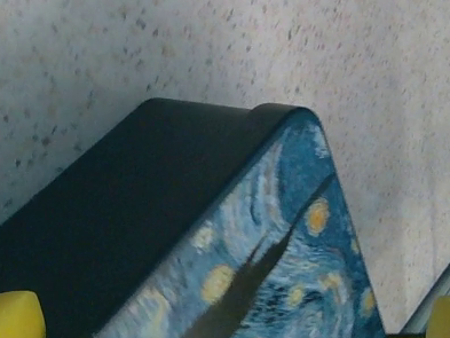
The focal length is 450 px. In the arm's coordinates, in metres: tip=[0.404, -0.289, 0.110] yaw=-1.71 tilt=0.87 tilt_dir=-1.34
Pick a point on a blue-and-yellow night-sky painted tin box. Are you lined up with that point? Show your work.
Blue-and-yellow night-sky painted tin box: pixel (262, 314)
Where the gripper would land if lowered vertically: (168, 283)
Gap right in the picture ≈ 0.036 m
Gap up in the picture ≈ -0.024 m
Picture right, in the arm's axes = (cos(yaw), sin(yaw)) = (cos(-1.71), sin(-1.71)) = (-0.139, -0.990)
Picture up, in the arm's axes = (-sin(yaw), cos(yaw)) = (0.990, -0.139)
Move = gap right × picture right + gap up × picture up = 0.036 × (-0.139, -0.990) + (-0.024) × (0.990, -0.139) = (-0.029, -0.032) m
Target = tip + move = (0.404, -0.289) + (-0.029, -0.032) = (0.375, -0.321) m
Length of the move = √((-0.029)² + (-0.032)²) = 0.043 m
Lined up (within 0.02 m)? 0.043 ≥ 0.02, so no
